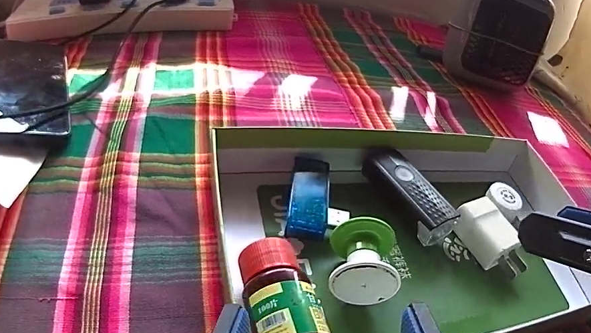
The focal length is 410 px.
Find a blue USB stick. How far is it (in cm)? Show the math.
Position in the image: (308, 205)
Opposite edges: (286, 195), (329, 200)
Span in pixels = √((329 - 286)² + (200 - 195)²) = 43 px
True span ≈ 2.4 cm
Depth = focal length · true span / span in pixels = 410 · 2.4 / 43 = 22.9 cm
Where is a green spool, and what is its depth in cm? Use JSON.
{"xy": [364, 259], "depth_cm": 18.5}
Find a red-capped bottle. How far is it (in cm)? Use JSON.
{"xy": [287, 309], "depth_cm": 15.9}
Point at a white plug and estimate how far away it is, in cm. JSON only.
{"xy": [487, 232], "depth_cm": 23.6}
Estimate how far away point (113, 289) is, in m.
0.18
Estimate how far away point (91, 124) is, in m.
0.26
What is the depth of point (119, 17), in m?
0.35
